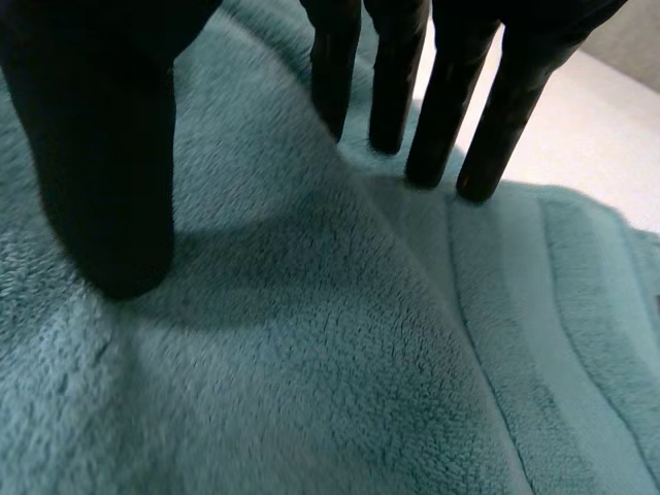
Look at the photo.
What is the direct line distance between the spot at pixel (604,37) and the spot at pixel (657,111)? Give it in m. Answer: Roughly 0.206m.
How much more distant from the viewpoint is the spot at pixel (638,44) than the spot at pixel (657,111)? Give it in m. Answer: Roughly 0.079m.
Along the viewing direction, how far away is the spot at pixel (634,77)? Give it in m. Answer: Roughly 0.596m.
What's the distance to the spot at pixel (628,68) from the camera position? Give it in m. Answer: Roughly 0.608m.
